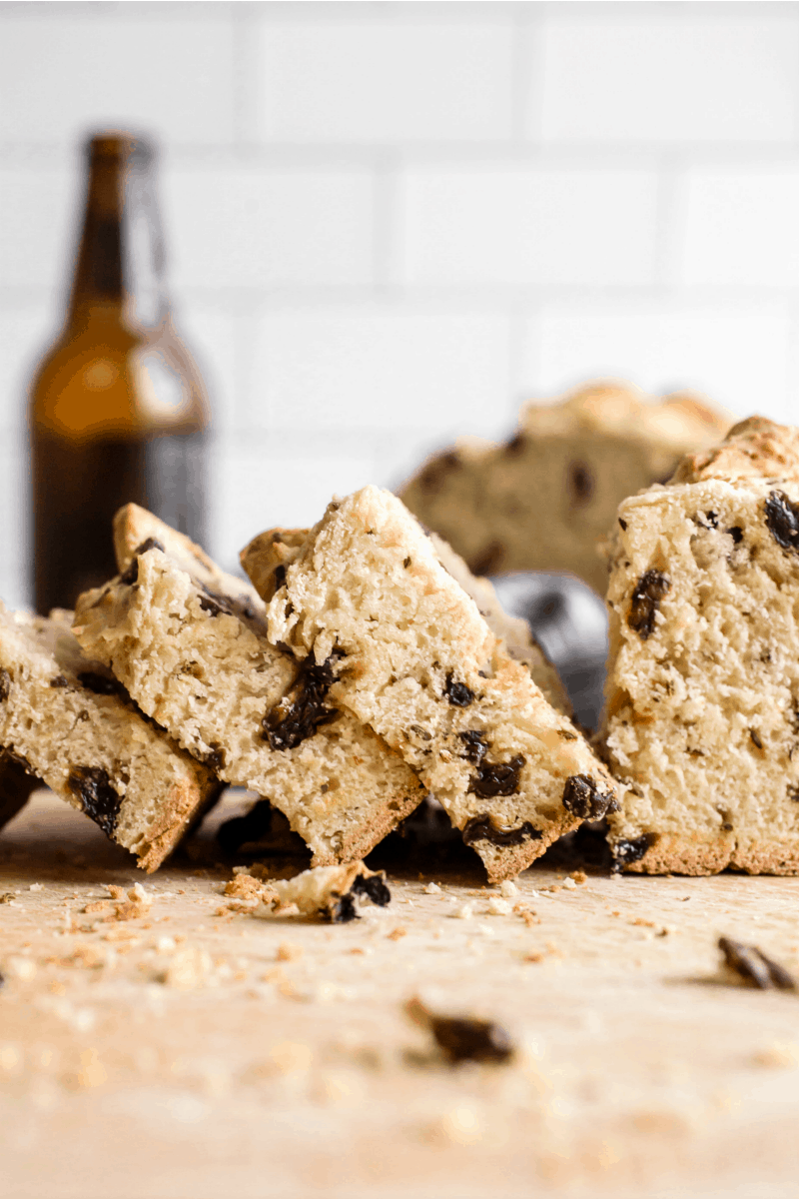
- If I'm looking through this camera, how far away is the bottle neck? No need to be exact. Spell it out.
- Six hundred twenty-six millimetres.
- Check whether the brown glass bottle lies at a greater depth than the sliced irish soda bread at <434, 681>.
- Yes.
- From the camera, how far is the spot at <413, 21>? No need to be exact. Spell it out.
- Eight hundred thirty-one millimetres.
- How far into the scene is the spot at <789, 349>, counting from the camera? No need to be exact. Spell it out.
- Eight hundred seventy-five millimetres.
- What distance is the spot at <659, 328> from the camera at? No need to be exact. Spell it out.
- Eight hundred seventy-two millimetres.
